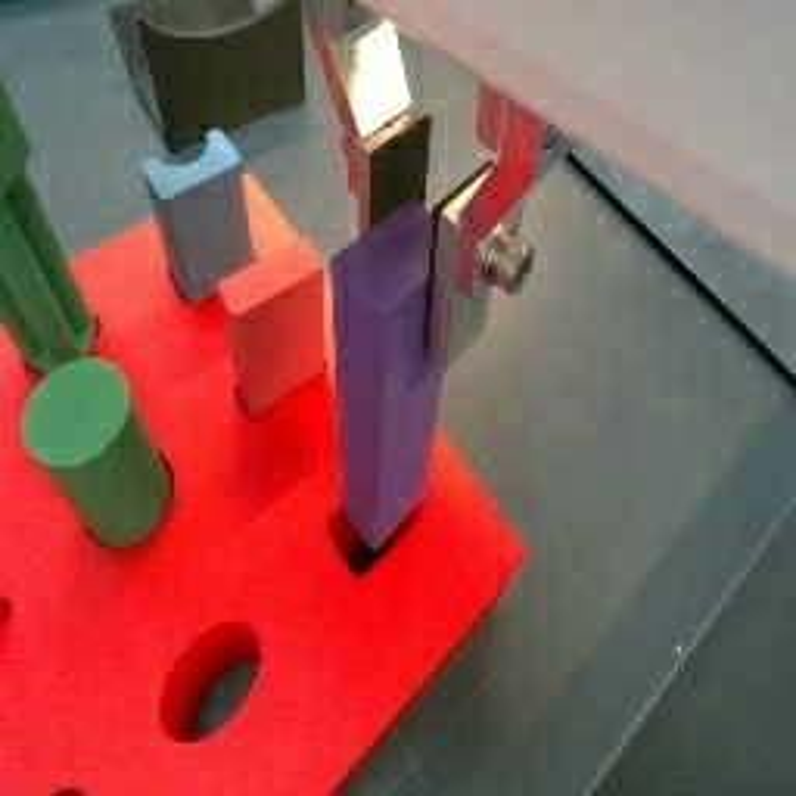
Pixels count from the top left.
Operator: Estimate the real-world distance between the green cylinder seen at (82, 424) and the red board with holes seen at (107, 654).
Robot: 6.5 centimeters
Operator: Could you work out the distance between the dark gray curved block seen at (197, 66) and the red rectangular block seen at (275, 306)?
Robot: 23.8 centimeters
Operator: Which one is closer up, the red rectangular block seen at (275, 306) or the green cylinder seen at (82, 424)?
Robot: The green cylinder
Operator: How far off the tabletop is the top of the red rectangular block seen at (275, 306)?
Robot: 10.1 centimeters
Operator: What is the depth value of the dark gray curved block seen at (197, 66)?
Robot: 34.7 centimeters
